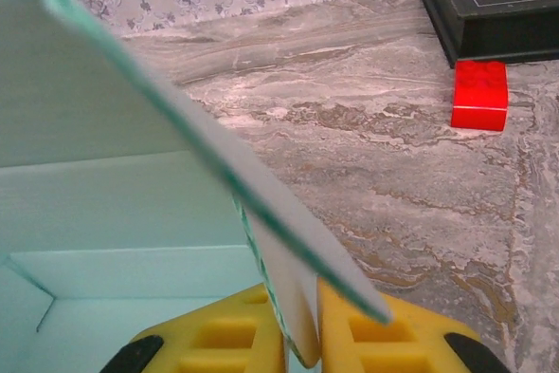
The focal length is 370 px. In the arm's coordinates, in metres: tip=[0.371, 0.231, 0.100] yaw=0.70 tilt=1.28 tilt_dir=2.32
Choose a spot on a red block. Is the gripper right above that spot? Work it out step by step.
Red block: pixel (480, 103)
Spot straight below the gripper: below the picture
Gap right in the picture ≈ 0.104 m
Gap up in the picture ≈ 0.147 m
Picture right, in the arm's axes = (cos(yaw), sin(yaw)) = (cos(0.70), sin(0.70)) = (0.765, 0.644)
Picture up, in the arm's axes = (-sin(yaw), cos(yaw)) = (-0.644, 0.765)
Move = gap right * picture right + gap up * picture up = 0.104 * (0.765, 0.644) + 0.147 * (-0.644, 0.765) = (-0.015, 0.179) m
New position = tip + move = (0.371, 0.231) + (-0.015, 0.179) = (0.356, 0.410) m
Distance to move = sqrt((-0.015)^2 + 0.179^2) = 0.180 m
Lined up (within 0.02 m)? 0.180 >= 0.02, so no
